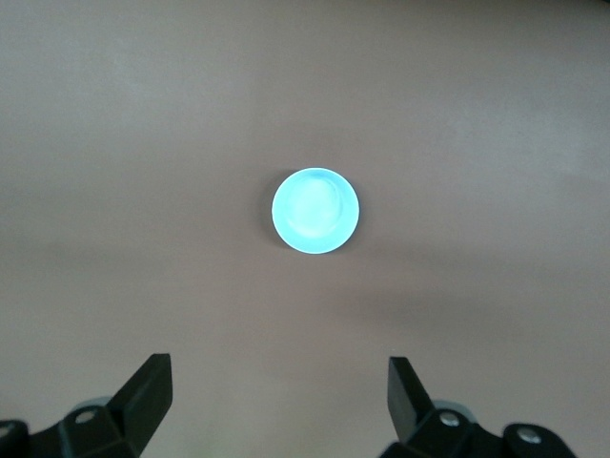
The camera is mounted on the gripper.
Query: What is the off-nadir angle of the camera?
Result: Approximately 12°.
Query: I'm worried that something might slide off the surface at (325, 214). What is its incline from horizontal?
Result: Approximately 2°.
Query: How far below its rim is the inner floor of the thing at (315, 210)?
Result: Approximately 3.5 centimeters.
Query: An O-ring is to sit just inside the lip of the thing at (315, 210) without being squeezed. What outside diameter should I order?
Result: Approximately 10.9 centimeters.
